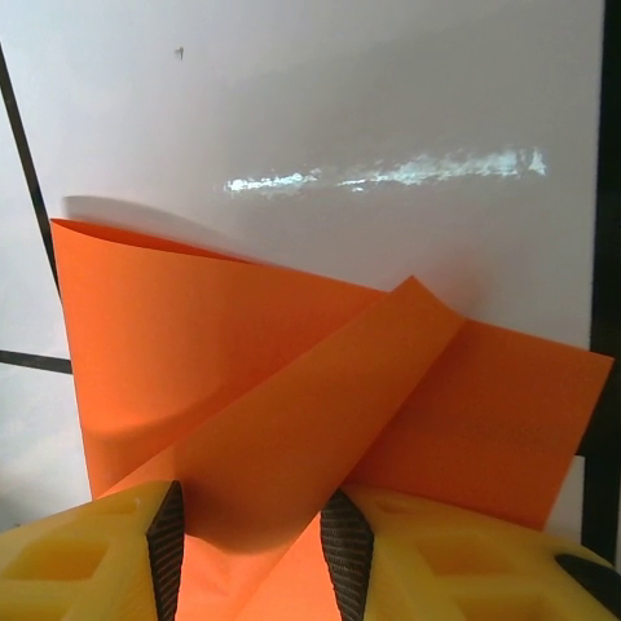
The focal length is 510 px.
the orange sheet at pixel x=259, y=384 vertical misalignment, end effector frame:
22mm up
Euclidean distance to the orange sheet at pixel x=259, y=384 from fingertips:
23mm
